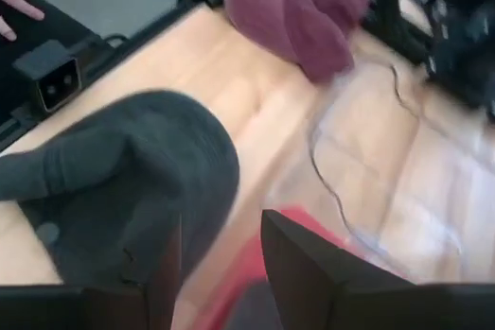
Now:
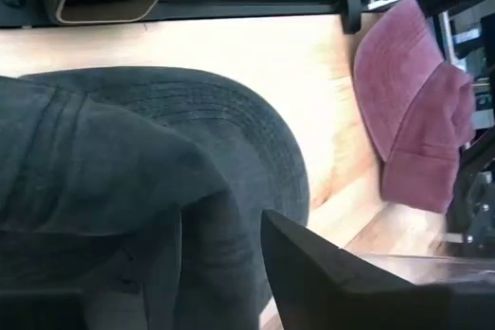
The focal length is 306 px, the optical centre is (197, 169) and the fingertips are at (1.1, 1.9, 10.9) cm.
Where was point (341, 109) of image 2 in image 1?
[239, 51]
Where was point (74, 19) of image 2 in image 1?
[53, 106]
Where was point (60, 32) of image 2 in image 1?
[55, 116]
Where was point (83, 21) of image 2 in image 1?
[58, 104]
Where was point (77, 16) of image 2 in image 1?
[55, 105]
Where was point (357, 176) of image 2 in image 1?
[281, 82]
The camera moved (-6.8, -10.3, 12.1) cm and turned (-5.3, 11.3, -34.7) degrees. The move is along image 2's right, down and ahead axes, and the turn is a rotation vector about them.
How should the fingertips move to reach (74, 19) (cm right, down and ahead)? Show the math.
Match in image 1: (53, 106)
Lens distortion: small
With the camera's turn undone = (53, 106) rotated by (5.3, -11.3, 34.7) degrees = (51, -32)
Shift in y = -32 - 19 = -51 px
Pixels from centre = -32 - 169 = -201 px
Depth = (focal length * move down - pixels from centre * move ahead) / shift = (306 * (-10.3) - (-201) * 12.1) / (-51) = (-3151.8 - (-2432.1)) / (-51) = -719.7 / (-51) = 14.1 cm
Right of the camera = (x - centre x) * depth / focal length = (74 - 197) * 14.1 / 306 = -5.7 cm
Down from the camera = (y - centre y) * depth / focal length = (19 - 169) * 14.1 / 306 = -6.9 cm
Offset = (right, down, depth) - fingertips = (-5.7, -6.9, 14.1) - (1.1, 1.9, 10.9) = (-6.8, -8.8, 3.2) cm
Between the fingers? no
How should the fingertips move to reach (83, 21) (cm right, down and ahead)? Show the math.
Match in image 1: (58, 104)
Lens distortion: small
With the camera's turn undone = (58, 104) rotated by (5.3, -11.3, 34.7) degrees = (57, -30)
Shift in y = -30 - 21 = -51 px
Pixels from centre = -30 - 169 = -199 px
Depth = (focal length * move down - pixels from centre * move ahead) / shift = (306 * (-10.3) - (-199) * 12.1) / (-51) = (-3151.8 - (-2407.9)) / (-51) = -743.9 / (-51) = 14.6 cm
Right of the camera = (x - centre x) * depth / focal length = (83 - 197) * 14.6 / 306 = -5.4 cm
Down from the camera = (y - centre y) * depth / focal length = (21 - 169) * 14.6 / 306 = -7.1 cm
Offset = (right, down, depth) - fingertips = (-5.4, -7.1, 14.6) - (1.1, 1.9, 10.9) = (-6.5, -9.0, 3.7) cm
Between the fingers? no
